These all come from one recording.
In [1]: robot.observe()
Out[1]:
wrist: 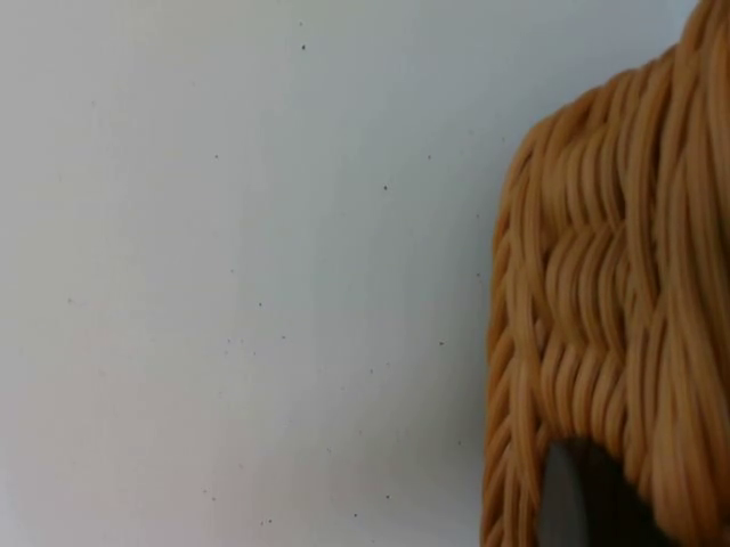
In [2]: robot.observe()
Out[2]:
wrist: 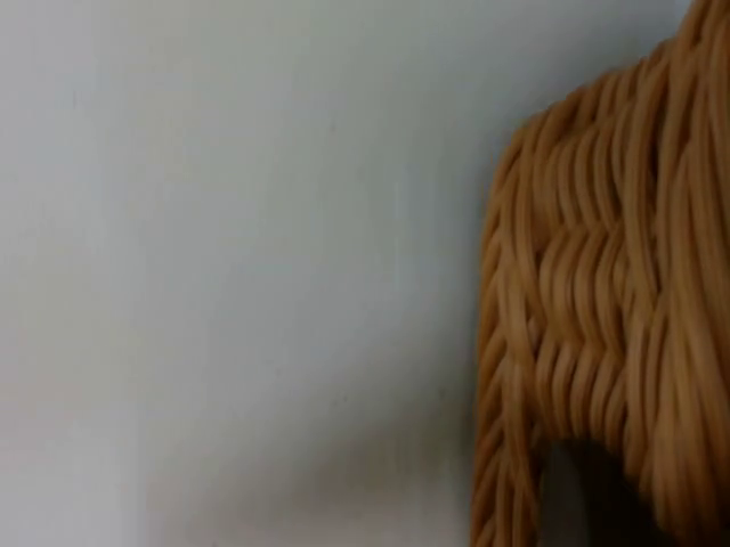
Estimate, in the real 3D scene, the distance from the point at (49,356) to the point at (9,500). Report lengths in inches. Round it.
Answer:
1 inch.
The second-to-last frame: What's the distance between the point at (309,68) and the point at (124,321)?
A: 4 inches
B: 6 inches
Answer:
A
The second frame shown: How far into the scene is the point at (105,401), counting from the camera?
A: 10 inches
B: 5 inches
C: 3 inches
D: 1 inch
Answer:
B
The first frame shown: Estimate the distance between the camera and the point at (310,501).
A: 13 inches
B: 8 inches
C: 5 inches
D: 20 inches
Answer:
B
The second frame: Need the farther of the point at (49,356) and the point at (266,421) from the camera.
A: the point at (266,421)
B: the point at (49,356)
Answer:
A
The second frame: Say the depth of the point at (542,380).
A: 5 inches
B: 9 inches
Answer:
A
